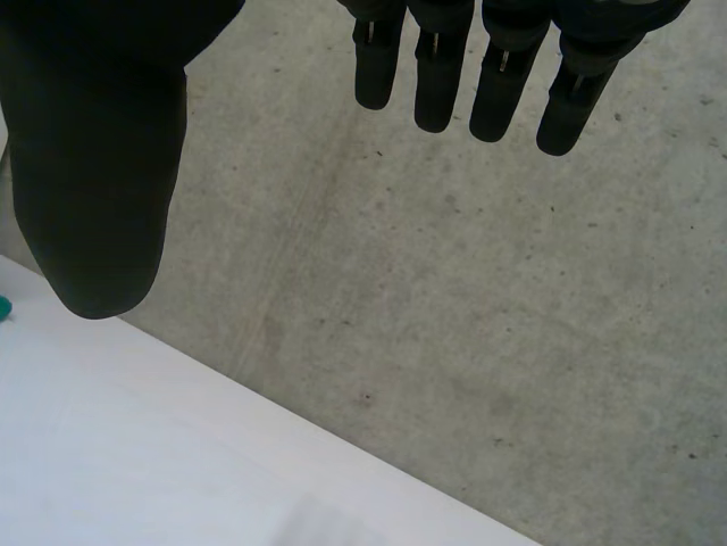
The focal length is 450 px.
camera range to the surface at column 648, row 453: 0.611 m
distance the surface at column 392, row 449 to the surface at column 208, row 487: 0.303 m
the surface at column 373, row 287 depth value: 0.687 m
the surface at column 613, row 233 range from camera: 0.617 m
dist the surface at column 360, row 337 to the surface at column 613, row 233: 0.391 m
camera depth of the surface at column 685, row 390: 0.600 m
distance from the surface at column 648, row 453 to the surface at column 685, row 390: 0.100 m
